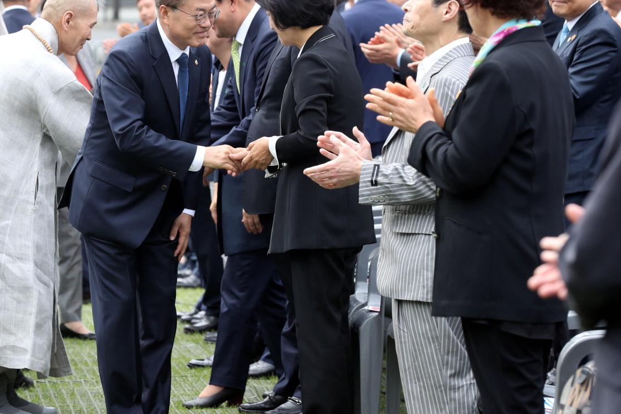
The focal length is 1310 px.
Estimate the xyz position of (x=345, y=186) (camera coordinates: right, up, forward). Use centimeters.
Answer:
(14, 8, 528)

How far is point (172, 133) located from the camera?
238 inches

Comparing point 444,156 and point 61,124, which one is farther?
point 61,124

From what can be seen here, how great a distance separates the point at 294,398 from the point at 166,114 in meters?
1.70

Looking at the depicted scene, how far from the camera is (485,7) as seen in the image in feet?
13.7

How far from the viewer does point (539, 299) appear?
400cm

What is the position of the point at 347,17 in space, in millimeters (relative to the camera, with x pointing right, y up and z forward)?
(251, 1283, 8832)

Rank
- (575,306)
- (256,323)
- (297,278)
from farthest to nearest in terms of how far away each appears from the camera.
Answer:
(256,323), (297,278), (575,306)

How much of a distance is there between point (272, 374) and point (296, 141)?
2.57 metres

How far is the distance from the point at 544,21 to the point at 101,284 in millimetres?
2612

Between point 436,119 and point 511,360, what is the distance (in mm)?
818

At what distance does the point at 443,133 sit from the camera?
13.6 feet

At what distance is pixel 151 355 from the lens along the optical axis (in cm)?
615

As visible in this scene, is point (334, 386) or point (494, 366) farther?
point (334, 386)

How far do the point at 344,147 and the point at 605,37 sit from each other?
2127 millimetres

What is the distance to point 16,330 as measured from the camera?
627cm

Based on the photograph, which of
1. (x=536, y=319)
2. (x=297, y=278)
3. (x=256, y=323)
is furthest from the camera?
(x=256, y=323)

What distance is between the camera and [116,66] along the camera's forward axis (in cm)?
589

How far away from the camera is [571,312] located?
199 inches

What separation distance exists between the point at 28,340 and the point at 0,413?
1.73 feet

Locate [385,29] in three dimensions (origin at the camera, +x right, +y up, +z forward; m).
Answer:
(0.40, 0.94, 6.93)

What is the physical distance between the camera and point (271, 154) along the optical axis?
18.9 feet

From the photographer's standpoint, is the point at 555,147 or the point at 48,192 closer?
the point at 555,147
